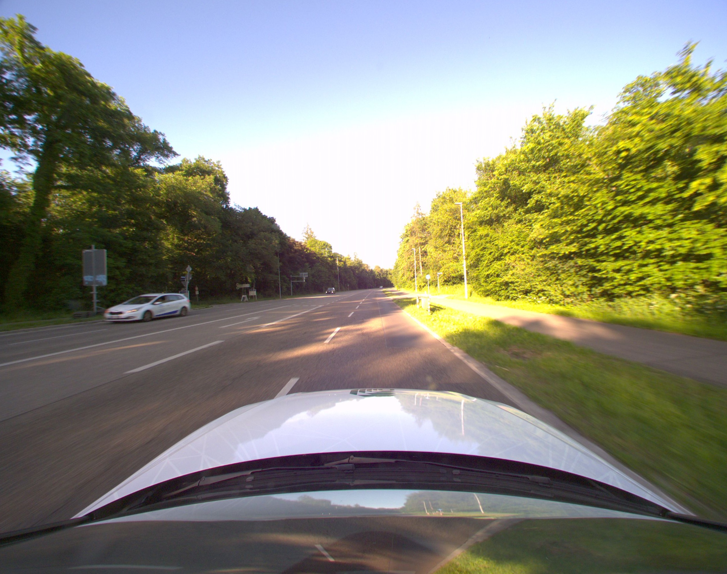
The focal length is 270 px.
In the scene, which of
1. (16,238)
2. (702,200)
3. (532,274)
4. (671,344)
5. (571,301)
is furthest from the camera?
(16,238)

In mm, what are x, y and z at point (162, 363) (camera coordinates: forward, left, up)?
(5789, 4393, -1632)

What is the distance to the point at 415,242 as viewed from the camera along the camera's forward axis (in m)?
69.2

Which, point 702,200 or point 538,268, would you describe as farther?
point 538,268

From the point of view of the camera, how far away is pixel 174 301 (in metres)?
16.8

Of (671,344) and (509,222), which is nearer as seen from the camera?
(671,344)

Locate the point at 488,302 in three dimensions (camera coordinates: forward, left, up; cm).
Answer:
(1862, -820, -113)

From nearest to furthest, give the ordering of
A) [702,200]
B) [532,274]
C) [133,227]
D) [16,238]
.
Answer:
[702,200]
[532,274]
[16,238]
[133,227]

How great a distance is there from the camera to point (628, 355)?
222 inches

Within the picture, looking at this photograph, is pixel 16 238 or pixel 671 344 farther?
pixel 16 238

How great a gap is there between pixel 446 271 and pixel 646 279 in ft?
101

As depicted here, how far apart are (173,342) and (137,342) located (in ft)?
4.11

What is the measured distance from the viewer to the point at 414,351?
257 inches

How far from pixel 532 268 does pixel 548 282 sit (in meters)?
1.98

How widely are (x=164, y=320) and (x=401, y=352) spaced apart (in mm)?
14885

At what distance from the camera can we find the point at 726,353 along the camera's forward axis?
5208 mm

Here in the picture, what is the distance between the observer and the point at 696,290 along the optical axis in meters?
8.72

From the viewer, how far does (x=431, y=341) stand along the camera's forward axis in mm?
7705

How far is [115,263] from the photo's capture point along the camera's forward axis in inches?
805

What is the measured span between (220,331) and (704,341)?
1374 centimetres

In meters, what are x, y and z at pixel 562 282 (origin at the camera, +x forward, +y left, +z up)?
(12.72, -9.07, 0.16)

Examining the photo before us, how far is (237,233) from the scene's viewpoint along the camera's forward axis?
1652 inches

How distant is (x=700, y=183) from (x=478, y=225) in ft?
51.3
